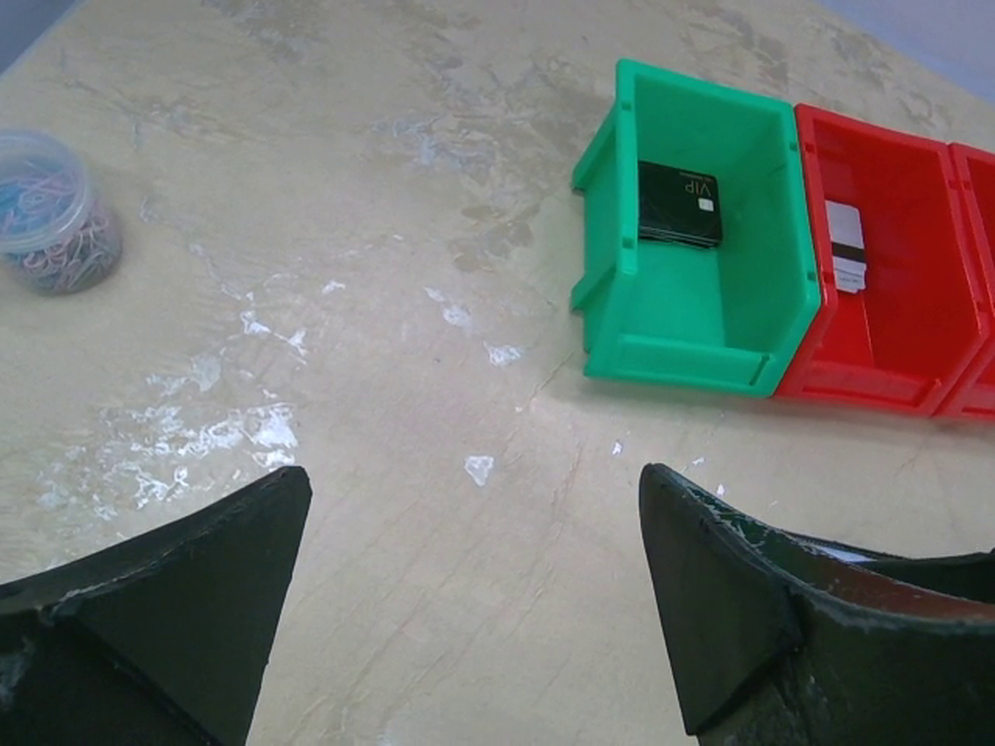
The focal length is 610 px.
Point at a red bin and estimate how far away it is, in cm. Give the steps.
Position in the image: (890, 345)
Endpoints: (880, 407), (898, 132)
Apparent size = √((898 - 880)² + (407 - 132)²) = 276 px
True size ≈ 18.2 cm
Distance from the camera = focal length · true size / apparent size = 610 · 18.2 / 276 = 40.2 cm
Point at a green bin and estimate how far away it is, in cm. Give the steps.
Position in the image: (681, 314)
Endpoints: (679, 385), (715, 84)
Apparent size = √((715 - 679)² + (385 - 84)²) = 303 px
True size ≈ 18.4 cm
Distance from the camera = focal length · true size / apparent size = 610 · 18.4 / 303 = 37.0 cm
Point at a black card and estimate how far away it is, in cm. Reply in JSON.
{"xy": [678, 201], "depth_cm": 41.8}
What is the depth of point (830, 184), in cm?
43.4
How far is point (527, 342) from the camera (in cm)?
36.9
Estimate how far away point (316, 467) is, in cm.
31.7
